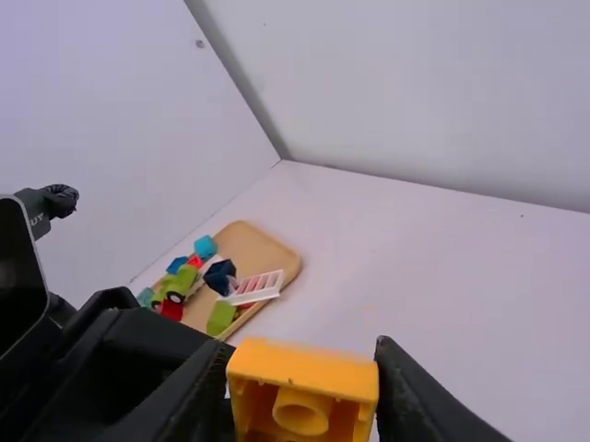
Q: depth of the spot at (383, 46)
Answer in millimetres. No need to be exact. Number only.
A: 436
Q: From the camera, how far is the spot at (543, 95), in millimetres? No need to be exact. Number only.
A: 328
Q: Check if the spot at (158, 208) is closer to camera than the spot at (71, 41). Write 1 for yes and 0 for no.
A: 0
